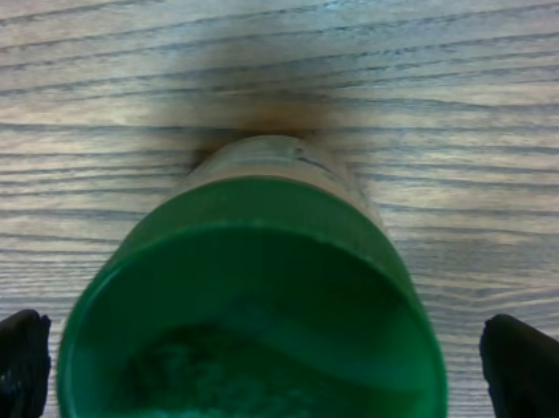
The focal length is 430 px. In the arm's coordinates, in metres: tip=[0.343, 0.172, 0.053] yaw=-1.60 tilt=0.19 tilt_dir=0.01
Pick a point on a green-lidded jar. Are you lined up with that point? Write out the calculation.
Green-lidded jar: pixel (248, 312)
Spot straight below the gripper: (278, 235)
Gap right in the image ≈ -0.004 m
Gap up in the image ≈ 0.020 m (measured parallel to the ground, though from here the point appears below the landing spot)
Image right, in the arm's axes = (cos(yaw), sin(yaw)) = (cos(-1.60), sin(-1.60)) = (-0.029, -1.000)
Image up, in the arm's axes = (-sin(yaw), cos(yaw)) = (1.000, -0.029)
Move = gap right * image right + gap up * image up = -0.004 * (-0.029, -1.000) + 0.020 * (1.000, -0.029) = (0.020, 0.003) m
New position = tip + move = (0.343, 0.172) + (0.020, 0.003) = (0.363, 0.175) m
Length of the move = sqrt(0.020^2 + 0.003^2) = 0.02022 m
Lined up (within 0.02 m)? 0.02022 >= 0.02, so no
